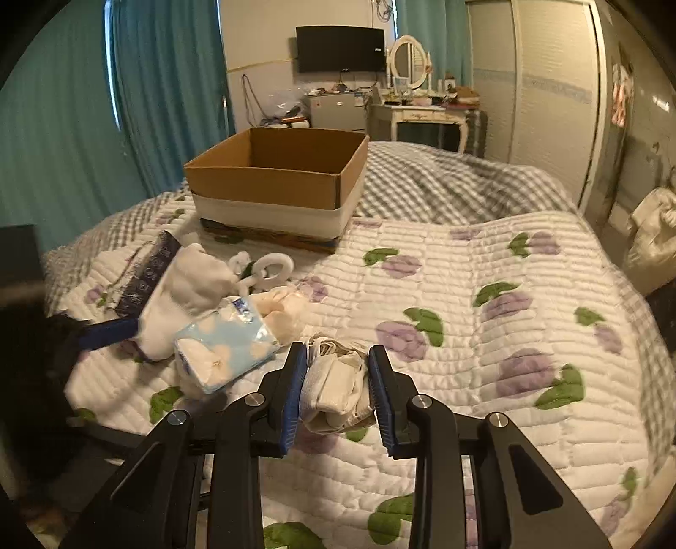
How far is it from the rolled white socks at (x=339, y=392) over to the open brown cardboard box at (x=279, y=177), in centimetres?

24.4 cm.

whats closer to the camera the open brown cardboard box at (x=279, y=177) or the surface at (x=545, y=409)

The surface at (x=545, y=409).

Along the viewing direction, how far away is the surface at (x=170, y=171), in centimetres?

170.8 cm.

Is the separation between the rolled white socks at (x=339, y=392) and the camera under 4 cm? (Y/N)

N.

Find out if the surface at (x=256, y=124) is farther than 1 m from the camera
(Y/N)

Y.

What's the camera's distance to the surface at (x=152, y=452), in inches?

1.8 in.

